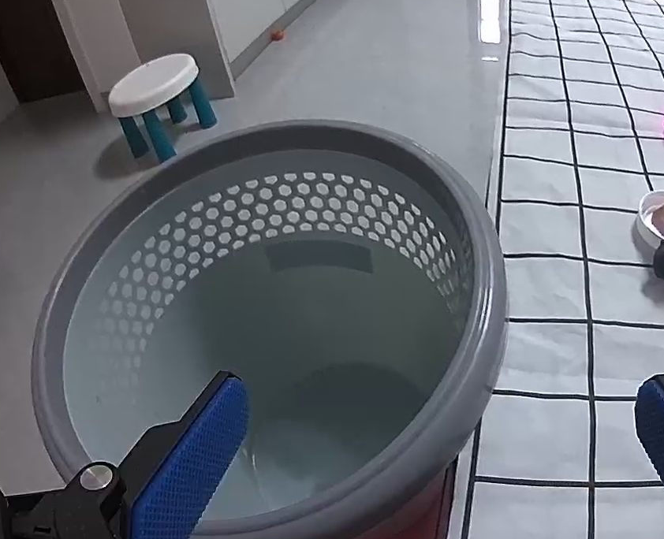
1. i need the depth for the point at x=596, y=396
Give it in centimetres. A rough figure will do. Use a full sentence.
The distance between the lens and the point at x=596, y=396 is 17 centimetres.
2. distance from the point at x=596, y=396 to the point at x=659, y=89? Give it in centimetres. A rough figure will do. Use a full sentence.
Going straight from the point at x=596, y=396 to the point at x=659, y=89 covers 28 centimetres.
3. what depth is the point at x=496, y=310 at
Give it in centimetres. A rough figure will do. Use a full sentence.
The point at x=496, y=310 has a depth from the camera of 19 centimetres.
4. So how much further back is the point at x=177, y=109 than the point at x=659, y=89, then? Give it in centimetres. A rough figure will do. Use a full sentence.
From the camera, the point at x=177, y=109 is more distant than the point at x=659, y=89 by 103 centimetres.
